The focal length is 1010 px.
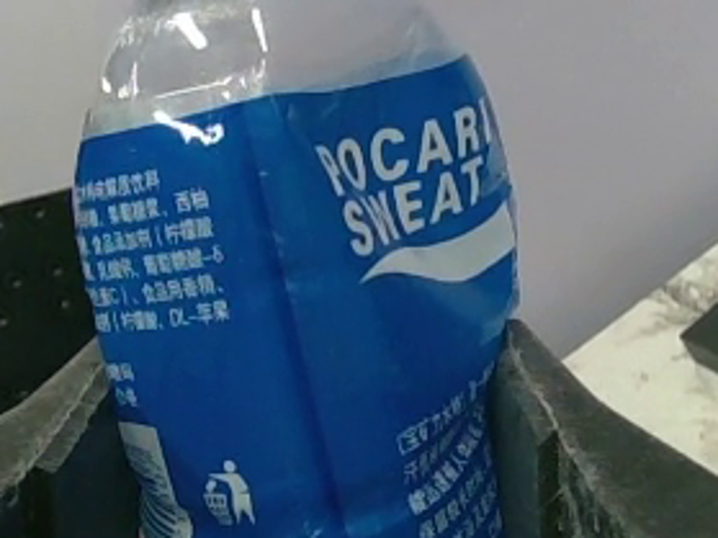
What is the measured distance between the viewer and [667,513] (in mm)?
78

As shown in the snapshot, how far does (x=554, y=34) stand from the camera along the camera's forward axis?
79.0 cm

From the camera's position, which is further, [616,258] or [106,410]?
[616,258]

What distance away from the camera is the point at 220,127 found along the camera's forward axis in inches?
4.04

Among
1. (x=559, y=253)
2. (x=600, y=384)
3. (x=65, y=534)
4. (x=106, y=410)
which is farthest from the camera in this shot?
(x=559, y=253)

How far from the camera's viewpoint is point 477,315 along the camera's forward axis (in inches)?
4.64

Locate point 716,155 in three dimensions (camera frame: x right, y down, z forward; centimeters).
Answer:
(30.4, -9.6, 84.7)

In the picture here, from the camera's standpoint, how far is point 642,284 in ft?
2.84

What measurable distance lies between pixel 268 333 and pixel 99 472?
22 mm

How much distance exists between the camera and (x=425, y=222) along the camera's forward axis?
4.38 inches

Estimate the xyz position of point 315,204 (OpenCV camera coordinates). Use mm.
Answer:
(-4, -7, 104)

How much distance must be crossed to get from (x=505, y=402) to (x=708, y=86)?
780 mm

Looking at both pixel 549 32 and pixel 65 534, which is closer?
pixel 65 534

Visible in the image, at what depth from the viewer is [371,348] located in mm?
109

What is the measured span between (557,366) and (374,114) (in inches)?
1.53

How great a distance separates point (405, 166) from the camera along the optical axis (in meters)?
0.11

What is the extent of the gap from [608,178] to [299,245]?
76.3 centimetres

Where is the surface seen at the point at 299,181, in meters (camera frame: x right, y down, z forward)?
(-0.006, -0.009, 0.103)

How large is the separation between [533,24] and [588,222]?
0.17 metres

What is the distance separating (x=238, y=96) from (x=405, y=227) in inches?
0.90

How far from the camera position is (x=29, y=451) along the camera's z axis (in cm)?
9.7

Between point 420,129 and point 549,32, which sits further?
point 549,32

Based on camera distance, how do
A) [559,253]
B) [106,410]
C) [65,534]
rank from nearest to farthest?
[65,534], [106,410], [559,253]
